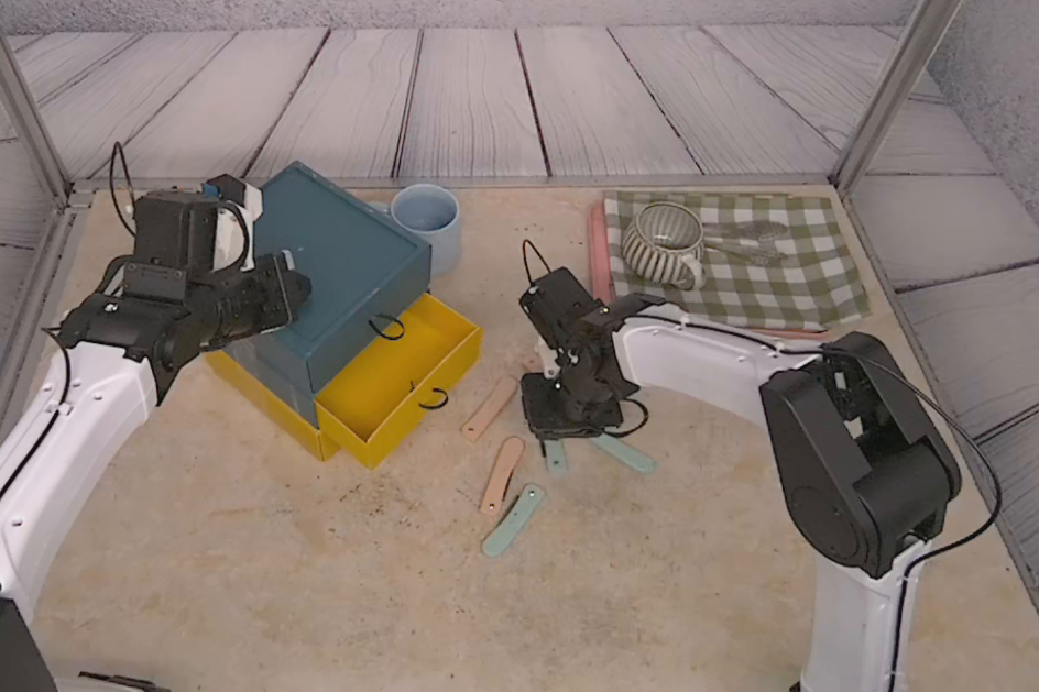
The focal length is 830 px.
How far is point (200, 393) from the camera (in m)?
1.012
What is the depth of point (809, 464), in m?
0.516
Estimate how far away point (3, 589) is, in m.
0.425
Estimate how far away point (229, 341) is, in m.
0.759
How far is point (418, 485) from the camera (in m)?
0.930
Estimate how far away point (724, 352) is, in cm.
60.8
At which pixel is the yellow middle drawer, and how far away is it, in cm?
(394, 397), 84.3 cm
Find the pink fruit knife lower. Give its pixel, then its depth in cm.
(507, 459), 94.1 cm
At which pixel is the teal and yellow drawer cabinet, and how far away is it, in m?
(350, 372), 0.867 m
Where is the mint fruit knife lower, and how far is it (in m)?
(534, 496), 0.915 m
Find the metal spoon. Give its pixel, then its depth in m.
(765, 243), 1.153 m
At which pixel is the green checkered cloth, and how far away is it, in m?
(774, 259), 1.112 m
